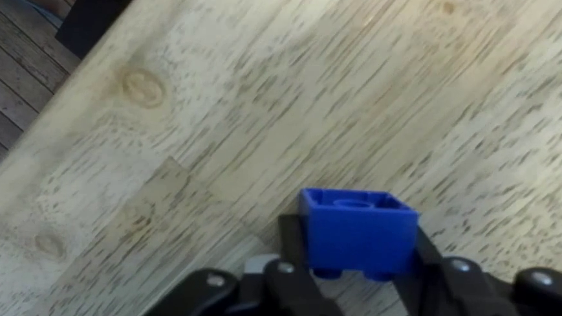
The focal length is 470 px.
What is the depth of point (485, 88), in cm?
16.0
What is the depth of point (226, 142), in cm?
16.6
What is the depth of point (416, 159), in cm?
16.6
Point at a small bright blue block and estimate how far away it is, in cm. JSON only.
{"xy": [361, 237], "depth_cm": 13.8}
